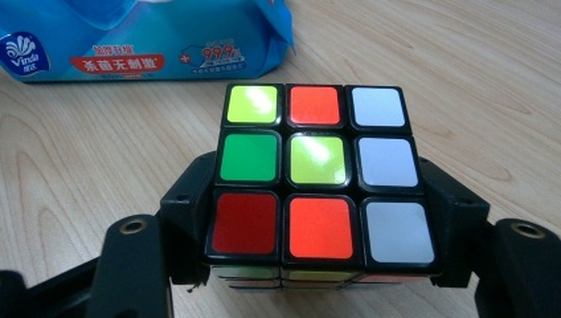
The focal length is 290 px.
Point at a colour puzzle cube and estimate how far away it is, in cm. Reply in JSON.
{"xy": [320, 225], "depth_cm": 6.1}
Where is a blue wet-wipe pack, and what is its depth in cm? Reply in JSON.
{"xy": [73, 40], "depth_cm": 18.0}
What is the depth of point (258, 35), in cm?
19.1
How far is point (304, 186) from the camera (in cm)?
6.5
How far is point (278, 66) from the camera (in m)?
0.225
